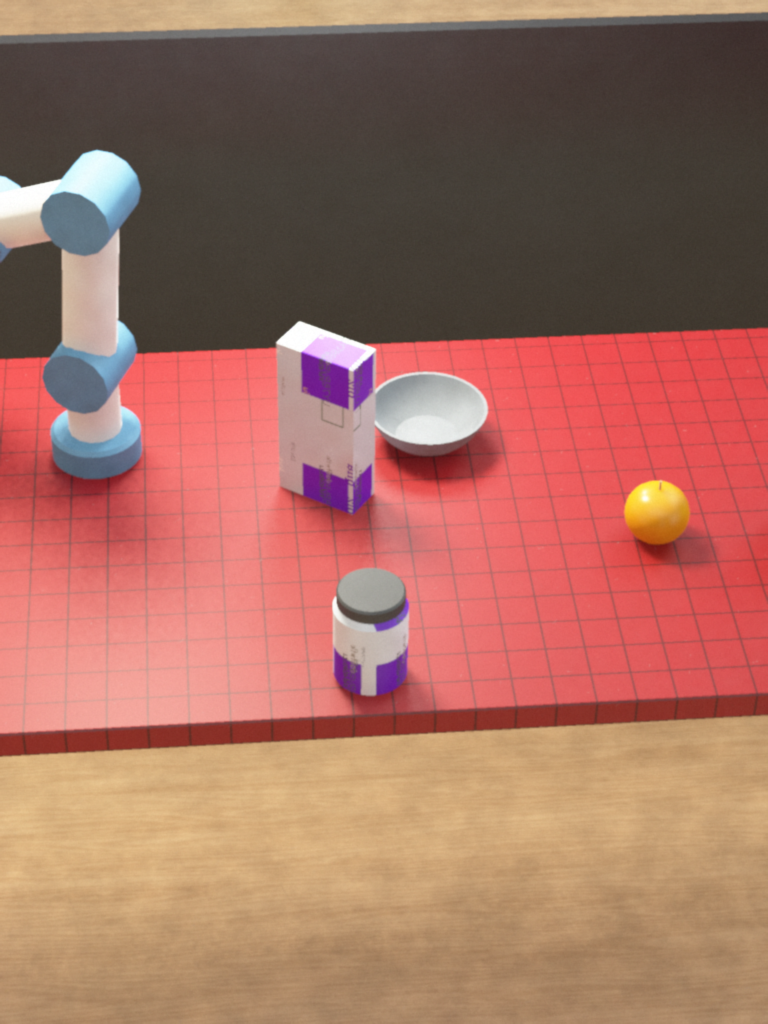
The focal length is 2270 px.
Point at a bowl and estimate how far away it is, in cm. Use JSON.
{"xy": [428, 412], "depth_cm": 239.4}
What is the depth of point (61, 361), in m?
2.229
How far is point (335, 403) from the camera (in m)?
2.196
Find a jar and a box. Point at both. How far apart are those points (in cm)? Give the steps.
Jar: at (370, 631), depth ≈ 201.7 cm
Box: at (326, 417), depth ≈ 221.3 cm
Difference in the image plane ≈ 20.3 cm
Depth difference = 221.3 - 201.7 = 19.6 cm
Total distance = √(difference in the image plane² + depth difference²) = √(20.3² + 19.6²) = 28.2 cm
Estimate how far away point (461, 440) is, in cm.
231.0
